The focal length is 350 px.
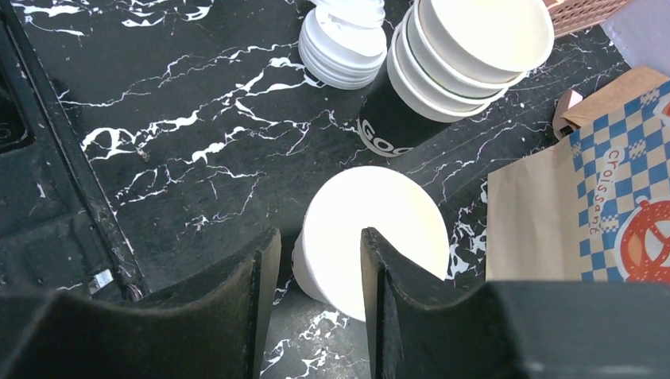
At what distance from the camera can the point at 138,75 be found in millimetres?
295

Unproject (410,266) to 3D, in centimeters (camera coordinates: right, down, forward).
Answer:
(2.1, 2.2, 9.7)

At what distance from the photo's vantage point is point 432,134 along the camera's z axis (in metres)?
0.28

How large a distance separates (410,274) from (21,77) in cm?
33.9

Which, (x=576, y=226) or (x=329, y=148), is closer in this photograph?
(x=576, y=226)

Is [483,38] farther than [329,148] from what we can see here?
No

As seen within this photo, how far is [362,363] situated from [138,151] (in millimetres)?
248

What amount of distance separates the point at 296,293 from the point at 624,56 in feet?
2.03

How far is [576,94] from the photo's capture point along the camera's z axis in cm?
42.8

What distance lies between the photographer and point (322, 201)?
18.9 cm

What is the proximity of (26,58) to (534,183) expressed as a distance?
17.45 inches

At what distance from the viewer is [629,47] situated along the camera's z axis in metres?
0.53

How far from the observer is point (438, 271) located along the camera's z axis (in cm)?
19.6

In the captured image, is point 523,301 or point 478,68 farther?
point 478,68

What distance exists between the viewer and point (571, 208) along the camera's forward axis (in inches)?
10.77

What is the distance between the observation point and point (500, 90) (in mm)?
216

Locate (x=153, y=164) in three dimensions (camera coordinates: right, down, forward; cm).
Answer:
(-14.5, -2.0, 27.6)

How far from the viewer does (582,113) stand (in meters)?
0.40

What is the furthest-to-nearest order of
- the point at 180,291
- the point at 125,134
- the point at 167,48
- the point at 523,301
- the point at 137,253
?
1. the point at 167,48
2. the point at 125,134
3. the point at 137,253
4. the point at 180,291
5. the point at 523,301

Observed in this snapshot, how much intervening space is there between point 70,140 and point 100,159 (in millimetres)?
28

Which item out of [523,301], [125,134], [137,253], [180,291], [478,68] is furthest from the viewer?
[125,134]

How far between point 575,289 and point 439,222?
0.18 metres

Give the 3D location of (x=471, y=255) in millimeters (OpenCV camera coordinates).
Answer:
(135, 65, 337)
